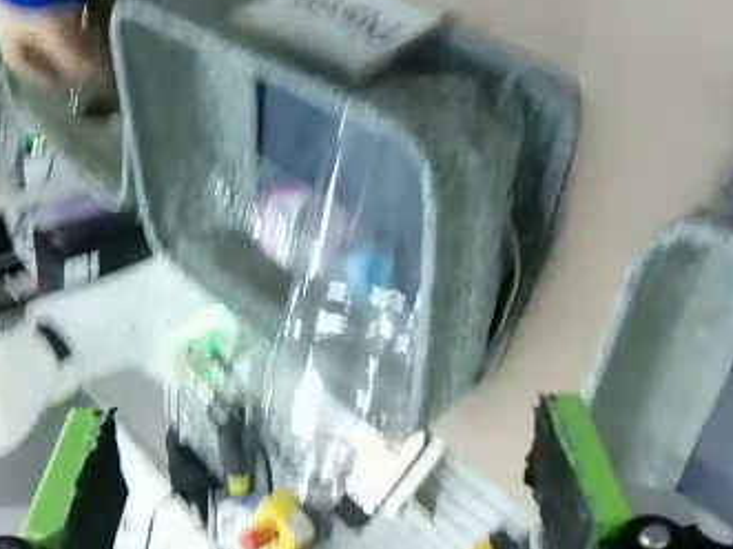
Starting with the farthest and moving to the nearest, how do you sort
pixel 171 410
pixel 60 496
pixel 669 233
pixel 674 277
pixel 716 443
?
pixel 171 410, pixel 716 443, pixel 674 277, pixel 669 233, pixel 60 496

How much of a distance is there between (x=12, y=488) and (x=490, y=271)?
3682mm

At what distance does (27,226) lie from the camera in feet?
8.407

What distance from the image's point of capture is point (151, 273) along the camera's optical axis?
3.300 feet

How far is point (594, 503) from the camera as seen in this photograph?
11.4 cm

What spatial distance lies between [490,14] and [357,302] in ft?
0.697

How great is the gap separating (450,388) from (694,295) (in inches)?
5.94

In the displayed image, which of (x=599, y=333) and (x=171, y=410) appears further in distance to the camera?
(x=171, y=410)

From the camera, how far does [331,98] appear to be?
372 mm

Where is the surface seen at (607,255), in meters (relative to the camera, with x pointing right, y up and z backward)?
(0.130, 0.009, -0.419)

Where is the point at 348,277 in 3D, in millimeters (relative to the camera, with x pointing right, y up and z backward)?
(-12, -2, -538)

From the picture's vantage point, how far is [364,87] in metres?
0.388

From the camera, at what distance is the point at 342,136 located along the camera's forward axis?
0.540 metres

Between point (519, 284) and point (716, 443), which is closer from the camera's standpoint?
point (716, 443)

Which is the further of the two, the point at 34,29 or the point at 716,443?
the point at 34,29

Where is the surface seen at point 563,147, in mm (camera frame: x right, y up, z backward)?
(104, 66, -409)

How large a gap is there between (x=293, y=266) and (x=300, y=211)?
0.040 m

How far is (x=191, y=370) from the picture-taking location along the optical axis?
3.352ft

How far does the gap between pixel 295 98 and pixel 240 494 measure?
0.745 meters

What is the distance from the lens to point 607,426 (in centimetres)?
38.8

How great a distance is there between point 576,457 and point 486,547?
2.178 feet

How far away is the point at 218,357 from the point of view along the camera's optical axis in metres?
1.018

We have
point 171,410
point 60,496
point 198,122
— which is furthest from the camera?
point 171,410
